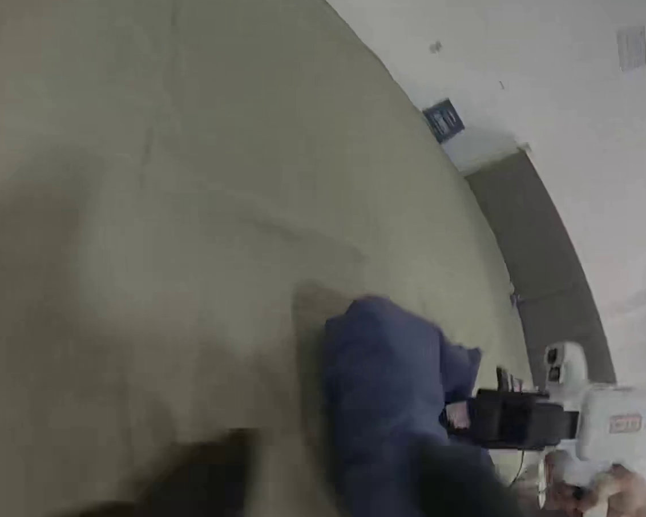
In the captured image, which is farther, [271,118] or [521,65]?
[521,65]

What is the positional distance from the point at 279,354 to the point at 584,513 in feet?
1.021

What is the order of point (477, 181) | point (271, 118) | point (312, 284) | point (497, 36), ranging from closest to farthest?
point (312, 284), point (271, 118), point (497, 36), point (477, 181)

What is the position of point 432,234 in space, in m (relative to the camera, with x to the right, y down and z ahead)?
(0.165, -0.039, 0.473)

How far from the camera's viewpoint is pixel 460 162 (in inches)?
53.27

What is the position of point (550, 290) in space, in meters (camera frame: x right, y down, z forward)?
(0.752, 0.085, 0.895)

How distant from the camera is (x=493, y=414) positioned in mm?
217

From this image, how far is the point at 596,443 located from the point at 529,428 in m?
0.069

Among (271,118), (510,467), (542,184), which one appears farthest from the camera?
(542,184)

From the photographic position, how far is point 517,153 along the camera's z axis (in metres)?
1.186

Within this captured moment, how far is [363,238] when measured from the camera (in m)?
0.273

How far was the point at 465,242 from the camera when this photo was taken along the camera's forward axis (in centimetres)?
68.1

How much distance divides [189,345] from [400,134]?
1.883 ft

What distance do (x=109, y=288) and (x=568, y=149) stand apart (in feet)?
5.842

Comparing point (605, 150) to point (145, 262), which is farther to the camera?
point (605, 150)

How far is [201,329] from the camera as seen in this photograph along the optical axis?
0.121m

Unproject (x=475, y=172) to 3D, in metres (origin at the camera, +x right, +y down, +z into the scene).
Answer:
(0.647, -0.385, 1.272)

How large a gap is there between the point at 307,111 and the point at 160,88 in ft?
0.525

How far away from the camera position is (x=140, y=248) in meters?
0.113

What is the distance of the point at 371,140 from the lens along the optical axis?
41.0cm

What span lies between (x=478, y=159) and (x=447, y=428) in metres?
1.378

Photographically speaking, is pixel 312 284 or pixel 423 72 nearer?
pixel 312 284

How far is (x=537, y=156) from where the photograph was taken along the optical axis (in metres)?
1.292
